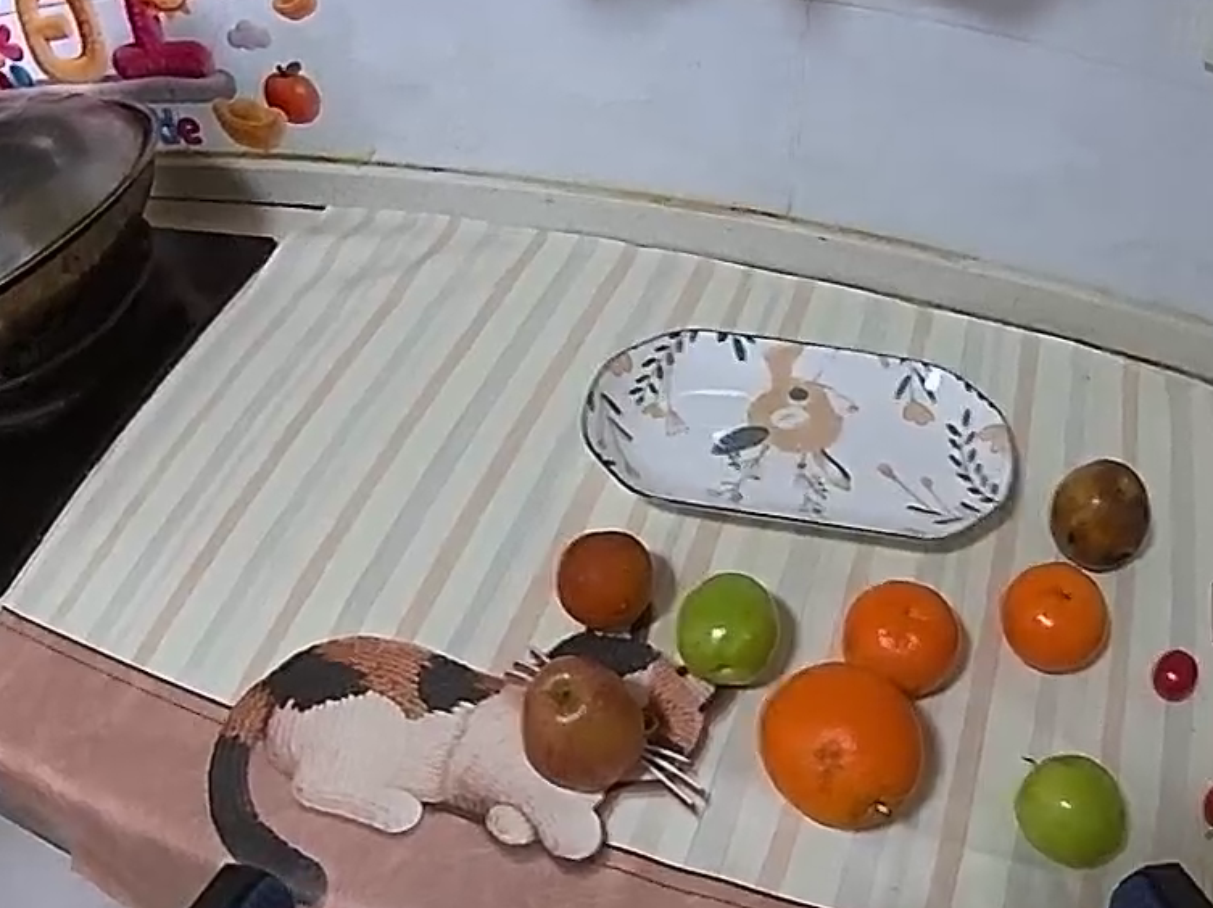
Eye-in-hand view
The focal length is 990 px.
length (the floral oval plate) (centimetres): 28
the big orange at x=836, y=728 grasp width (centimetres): 9
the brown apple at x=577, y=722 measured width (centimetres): 6
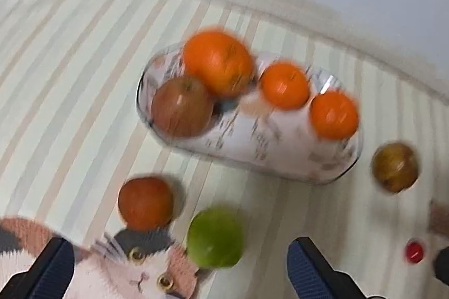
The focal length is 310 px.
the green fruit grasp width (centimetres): 5
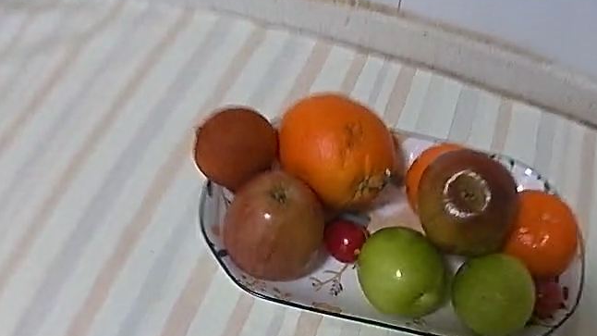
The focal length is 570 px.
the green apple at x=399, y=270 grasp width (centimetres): 5
